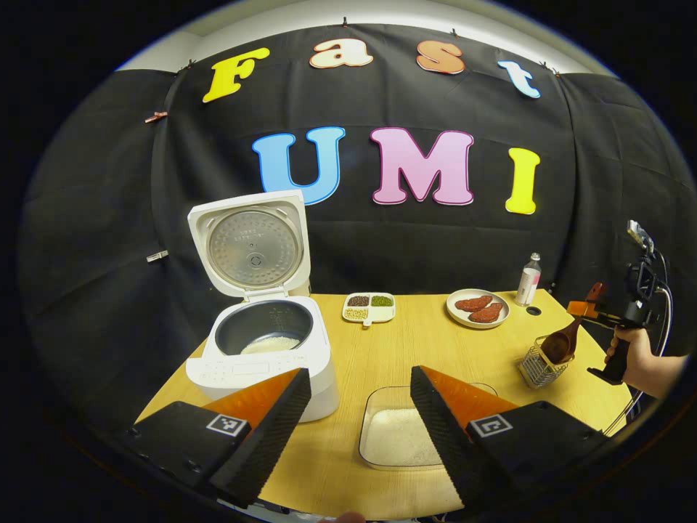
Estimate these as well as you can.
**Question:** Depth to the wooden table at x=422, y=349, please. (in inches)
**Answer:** 20.3

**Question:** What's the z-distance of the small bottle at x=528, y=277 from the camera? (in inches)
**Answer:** 22.1

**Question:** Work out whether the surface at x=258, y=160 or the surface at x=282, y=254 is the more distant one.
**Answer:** surface at x=258, y=160

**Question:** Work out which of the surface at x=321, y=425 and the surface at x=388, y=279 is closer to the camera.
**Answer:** surface at x=321, y=425

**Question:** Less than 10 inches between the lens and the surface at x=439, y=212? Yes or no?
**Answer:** no

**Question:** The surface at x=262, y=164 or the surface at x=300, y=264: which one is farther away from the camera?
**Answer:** surface at x=262, y=164

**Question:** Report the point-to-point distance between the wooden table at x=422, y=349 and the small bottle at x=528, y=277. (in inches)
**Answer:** 16.8

